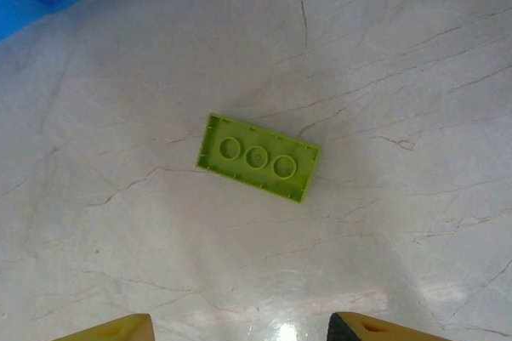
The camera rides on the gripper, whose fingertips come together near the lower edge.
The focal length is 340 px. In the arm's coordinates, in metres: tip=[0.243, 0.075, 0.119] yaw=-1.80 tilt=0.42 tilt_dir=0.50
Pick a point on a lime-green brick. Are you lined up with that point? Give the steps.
Lime-green brick: pixel (257, 158)
Spot straight below the gripper: (293, 237)
Gap right in the picture: about -0.020 m
Gap up in the picture: about 0.047 m
Picture right, in the arm's axes = (cos(yaw), sin(yaw)) = (cos(-1.80), sin(-1.80)) = (-0.227, -0.974)
Picture up, in the arm's axes = (-sin(yaw), cos(yaw)) = (0.974, -0.227)
Move = gap right * picture right + gap up * picture up = -0.020 * (-0.227, -0.974) + 0.047 * (0.974, -0.227) = (0.050, 0.009) m
Target = tip + move = (0.243, 0.075) + (0.050, 0.009) = (0.293, 0.084) m
Length of the move = sqrt(0.050^2 + 0.009^2) = 0.051 m
Lined up (within 0.02 m)? 0.051 >= 0.02, so no
